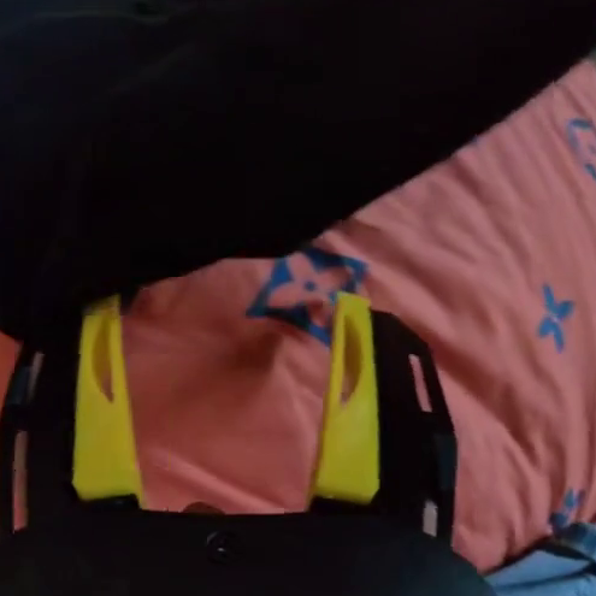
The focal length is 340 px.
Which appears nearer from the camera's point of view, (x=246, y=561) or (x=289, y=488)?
(x=246, y=561)

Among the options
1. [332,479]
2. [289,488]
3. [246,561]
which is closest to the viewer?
[246,561]

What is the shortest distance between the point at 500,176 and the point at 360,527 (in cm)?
27.2

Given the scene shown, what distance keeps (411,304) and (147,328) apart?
0.16 metres

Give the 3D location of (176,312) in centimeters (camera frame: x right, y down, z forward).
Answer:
(-6.9, 0.8, 18.2)

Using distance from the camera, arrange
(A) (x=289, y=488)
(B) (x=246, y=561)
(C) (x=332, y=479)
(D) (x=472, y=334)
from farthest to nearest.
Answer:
(D) (x=472, y=334) → (A) (x=289, y=488) → (C) (x=332, y=479) → (B) (x=246, y=561)

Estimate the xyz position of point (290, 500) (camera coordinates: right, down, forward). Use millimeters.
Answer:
(1, 113, 172)

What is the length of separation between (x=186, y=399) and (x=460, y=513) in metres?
0.20

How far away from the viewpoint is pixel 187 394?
175mm

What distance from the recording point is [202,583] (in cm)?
4.1

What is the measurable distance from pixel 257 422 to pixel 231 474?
1.32 inches

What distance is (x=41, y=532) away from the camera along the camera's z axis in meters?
0.04

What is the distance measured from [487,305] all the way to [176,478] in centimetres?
22.4

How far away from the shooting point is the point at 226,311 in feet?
0.62

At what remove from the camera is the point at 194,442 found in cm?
17.1

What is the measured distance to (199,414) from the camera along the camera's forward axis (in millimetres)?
174

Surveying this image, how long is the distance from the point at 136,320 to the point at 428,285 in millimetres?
179

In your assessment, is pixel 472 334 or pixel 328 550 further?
pixel 472 334

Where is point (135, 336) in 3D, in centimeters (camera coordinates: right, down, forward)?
(-9.2, 2.3, 17.5)

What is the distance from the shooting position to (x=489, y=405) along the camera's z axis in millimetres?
209

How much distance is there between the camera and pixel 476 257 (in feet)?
0.73

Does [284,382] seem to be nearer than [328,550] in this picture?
No

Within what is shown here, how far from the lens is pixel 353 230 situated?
21.0 cm
